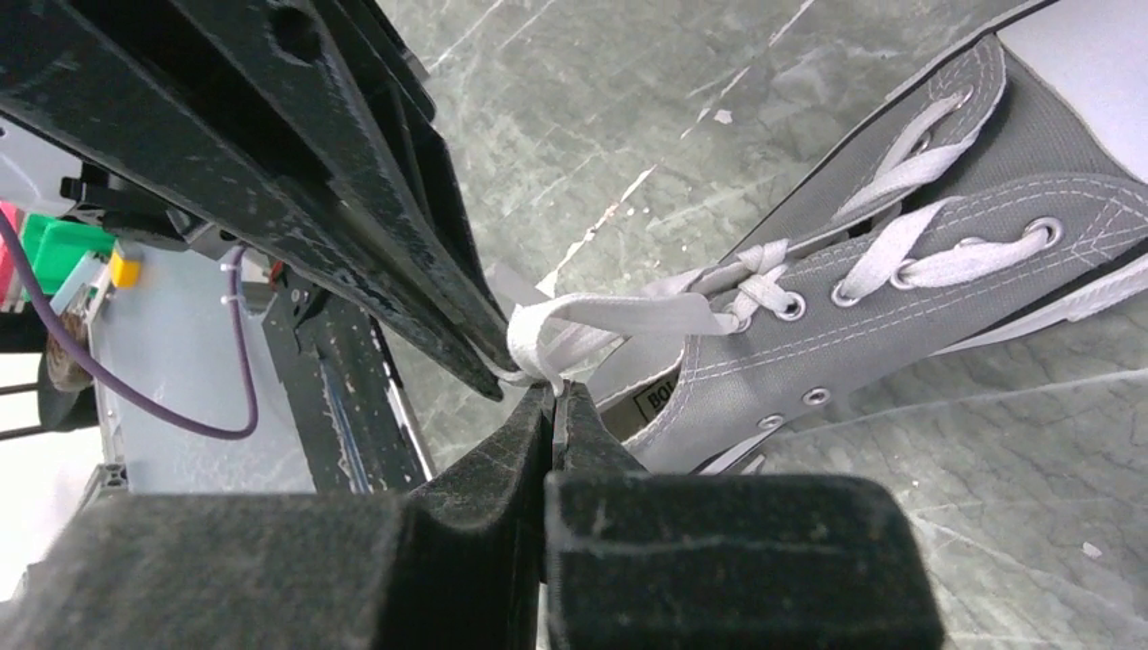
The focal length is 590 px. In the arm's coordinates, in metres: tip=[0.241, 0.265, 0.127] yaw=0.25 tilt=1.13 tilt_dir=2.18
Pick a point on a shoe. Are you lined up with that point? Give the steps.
Shoe: pixel (955, 237)
Spot straight below the gripper: (562, 395)
Offset right in the image ≈ 0.083 m
Offset up in the image ≈ 0.043 m
Image right, in the arm's axes = (cos(yaw), sin(yaw)) = (cos(0.25), sin(0.25)) = (0.969, 0.247)
Image up, in the arm's axes = (-sin(yaw), cos(yaw)) = (-0.247, 0.969)
Move = offset right * image right + offset up * image up = 0.083 * (0.969, 0.247) + 0.043 * (-0.247, 0.969) = (0.070, 0.062) m
Target = tip + move = (0.241, 0.265) + (0.070, 0.062) = (0.311, 0.327) m
Length of the move = sqrt(0.070^2 + 0.062^2) = 0.094 m
Lined up (within 0.02 m)? 0.094 >= 0.02, so no
